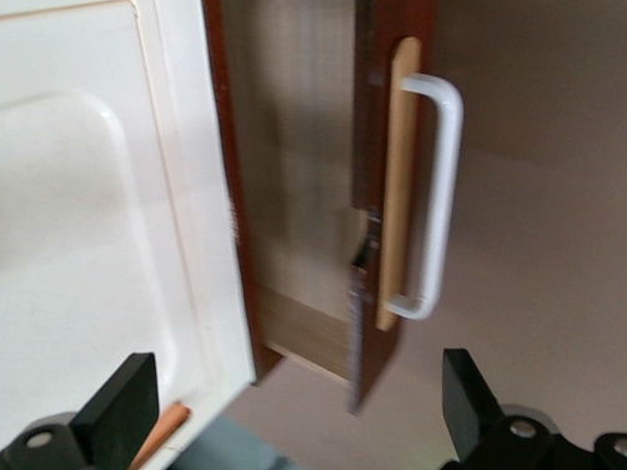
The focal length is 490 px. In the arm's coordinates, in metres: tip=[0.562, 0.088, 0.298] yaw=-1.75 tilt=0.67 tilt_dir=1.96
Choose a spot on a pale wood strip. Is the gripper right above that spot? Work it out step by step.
Pale wood strip: pixel (397, 185)
Going straight down, the gripper lands at: (526, 88)
Error right in the picture ≈ -0.034 m
Error up in the picture ≈ -0.024 m
Picture right, in the arm's axes = (cos(yaw), sin(yaw)) = (cos(-1.75), sin(-1.75)) = (-0.178, -0.984)
Picture up, in the arm's axes = (-sin(yaw), cos(yaw)) = (0.984, -0.178)
Move = error right × picture right + error up × picture up = -0.034 × (-0.178, -0.984) + (-0.024) × (0.984, -0.178) = (-0.018, 0.038) m
Target = tip + move = (0.562, 0.088) + (-0.018, 0.038) = (0.544, 0.126) m
Length of the move = √((-0.018)² + 0.038²) = 0.042 m
Lined up (within 0.02 m)? 0.042 ≥ 0.02, so no
